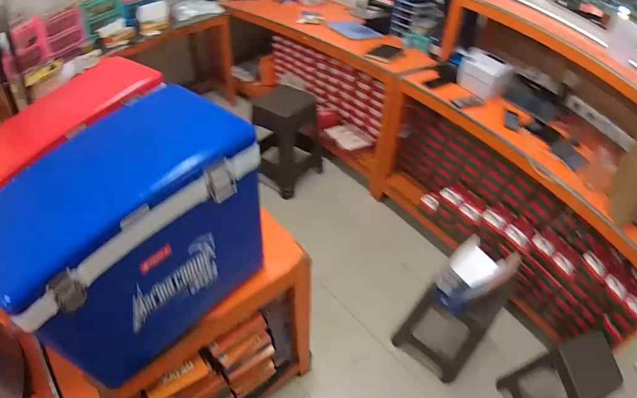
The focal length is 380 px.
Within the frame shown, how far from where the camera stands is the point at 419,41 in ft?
6.493

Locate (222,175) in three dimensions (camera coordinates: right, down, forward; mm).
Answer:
(-154, -41, 600)

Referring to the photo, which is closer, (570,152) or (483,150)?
(570,152)

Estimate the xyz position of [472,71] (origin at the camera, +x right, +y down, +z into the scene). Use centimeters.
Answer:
(68.3, -61.7, 157.6)

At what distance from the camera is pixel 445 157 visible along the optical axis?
1909 millimetres

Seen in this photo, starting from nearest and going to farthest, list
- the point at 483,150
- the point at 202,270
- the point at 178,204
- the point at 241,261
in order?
the point at 178,204 → the point at 202,270 → the point at 241,261 → the point at 483,150

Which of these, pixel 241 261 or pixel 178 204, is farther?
pixel 241 261

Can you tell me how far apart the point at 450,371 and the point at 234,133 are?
1.370 meters

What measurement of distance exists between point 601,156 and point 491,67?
61.3cm

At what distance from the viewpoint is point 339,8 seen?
7.801 ft

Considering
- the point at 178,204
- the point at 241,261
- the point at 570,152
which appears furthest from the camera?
the point at 570,152

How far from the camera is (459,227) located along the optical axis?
1729 mm

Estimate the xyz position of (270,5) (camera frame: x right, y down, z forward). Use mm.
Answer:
(-375, -1487, 2586)

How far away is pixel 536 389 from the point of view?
124.5 centimetres

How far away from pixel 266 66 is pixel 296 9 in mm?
545

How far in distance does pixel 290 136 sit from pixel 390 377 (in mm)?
1338

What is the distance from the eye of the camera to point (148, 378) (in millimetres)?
750

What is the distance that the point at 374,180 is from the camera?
2165 mm

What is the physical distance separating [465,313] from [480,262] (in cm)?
18.9

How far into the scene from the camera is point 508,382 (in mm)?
1373

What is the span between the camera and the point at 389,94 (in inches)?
72.11

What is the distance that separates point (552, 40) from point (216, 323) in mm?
1718
